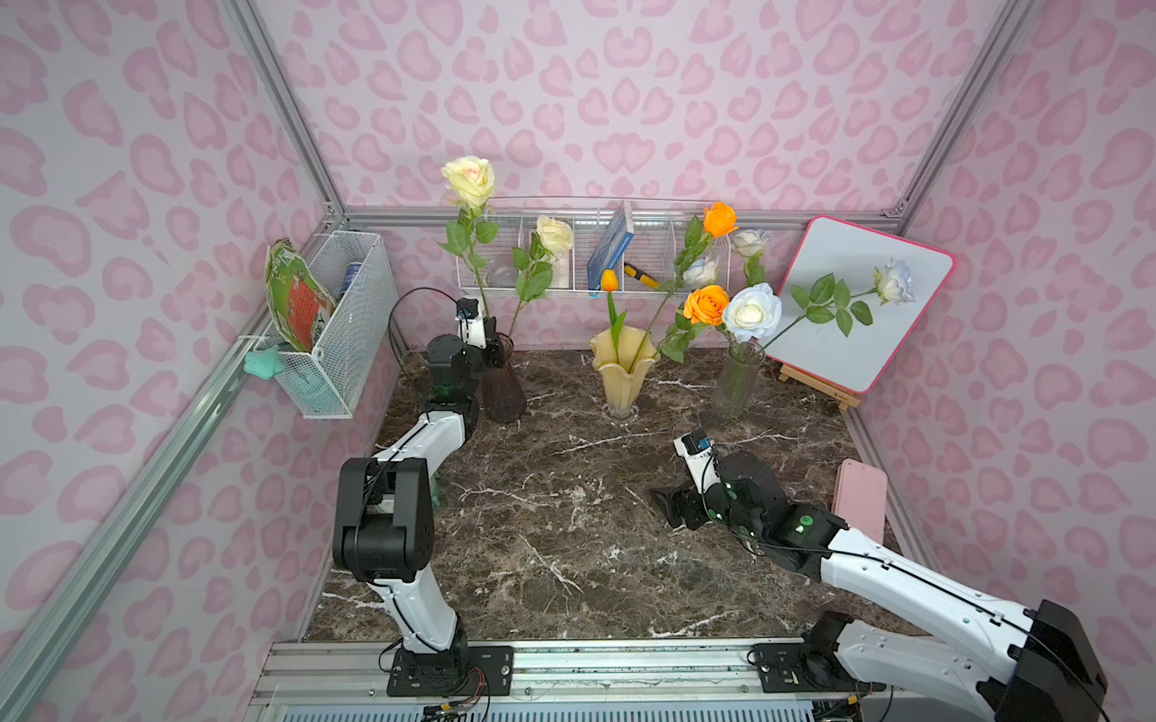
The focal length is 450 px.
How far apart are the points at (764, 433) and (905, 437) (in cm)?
30.4
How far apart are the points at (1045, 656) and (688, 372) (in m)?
0.84
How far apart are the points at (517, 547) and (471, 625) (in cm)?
15.3
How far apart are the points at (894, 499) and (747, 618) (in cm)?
45.8
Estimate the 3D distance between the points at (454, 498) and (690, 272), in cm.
66.7
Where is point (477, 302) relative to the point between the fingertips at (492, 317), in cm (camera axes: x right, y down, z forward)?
0.2, -0.8, -12.0
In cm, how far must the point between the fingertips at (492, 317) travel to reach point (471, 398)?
22.0
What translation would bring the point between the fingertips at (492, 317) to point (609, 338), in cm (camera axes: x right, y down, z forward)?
23.6, 3.6, 5.3
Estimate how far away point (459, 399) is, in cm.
75.3
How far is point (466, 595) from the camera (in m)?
0.83
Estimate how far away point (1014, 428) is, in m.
0.75
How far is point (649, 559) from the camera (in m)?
0.87
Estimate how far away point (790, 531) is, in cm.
57.1
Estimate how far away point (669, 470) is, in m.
0.99
